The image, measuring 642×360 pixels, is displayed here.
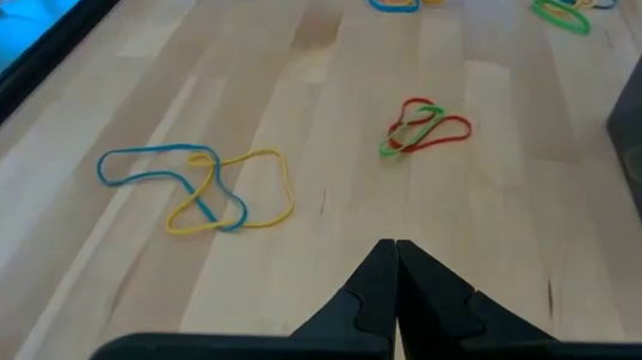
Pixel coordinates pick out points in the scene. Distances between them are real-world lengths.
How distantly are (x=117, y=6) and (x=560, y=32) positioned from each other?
0.535m

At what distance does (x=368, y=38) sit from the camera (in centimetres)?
43.5

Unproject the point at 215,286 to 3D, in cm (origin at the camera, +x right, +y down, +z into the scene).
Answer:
(-7.1, 7.3, 26.5)

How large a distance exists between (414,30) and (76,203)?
376mm

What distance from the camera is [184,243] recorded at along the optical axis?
288mm

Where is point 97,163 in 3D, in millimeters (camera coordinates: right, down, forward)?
(-190, -13, 342)

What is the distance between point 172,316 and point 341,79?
0.864ft

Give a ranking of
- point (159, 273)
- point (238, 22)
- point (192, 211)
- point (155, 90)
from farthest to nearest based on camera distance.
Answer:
point (238, 22), point (155, 90), point (192, 211), point (159, 273)

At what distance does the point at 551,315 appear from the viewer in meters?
0.235

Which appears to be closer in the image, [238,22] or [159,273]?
[159,273]

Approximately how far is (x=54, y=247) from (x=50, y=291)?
0.118 feet

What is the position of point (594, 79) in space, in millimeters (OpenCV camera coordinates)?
(277, -102, 372)

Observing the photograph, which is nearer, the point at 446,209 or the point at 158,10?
the point at 446,209

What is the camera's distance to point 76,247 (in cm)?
29.3

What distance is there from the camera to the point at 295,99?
379 mm

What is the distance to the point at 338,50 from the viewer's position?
424 mm

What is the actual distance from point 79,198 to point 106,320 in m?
0.113

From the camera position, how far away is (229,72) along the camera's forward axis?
1.350ft

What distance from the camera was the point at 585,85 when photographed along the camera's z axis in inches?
14.49

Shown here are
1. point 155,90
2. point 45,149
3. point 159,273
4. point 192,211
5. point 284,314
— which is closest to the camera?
point 284,314

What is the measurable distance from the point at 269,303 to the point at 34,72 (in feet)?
1.167

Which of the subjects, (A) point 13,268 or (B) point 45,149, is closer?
(A) point 13,268

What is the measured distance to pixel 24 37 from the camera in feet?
7.647
